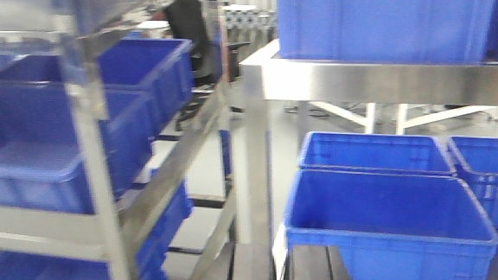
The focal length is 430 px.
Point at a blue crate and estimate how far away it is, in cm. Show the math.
Pixel: (416, 238)
Opposite edges: (286, 228), (496, 246)
Size in pixels = √((496 − 286)² + (246 − 228)²) = 211 px
Real size ≈ 40.3 cm
Distance = focal length × real size ÷ size in pixels = 430 × 40.3 ÷ 211 = 82.1 cm
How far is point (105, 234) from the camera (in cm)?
82.7
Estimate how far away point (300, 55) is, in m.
0.70
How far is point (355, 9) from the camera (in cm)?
65.9
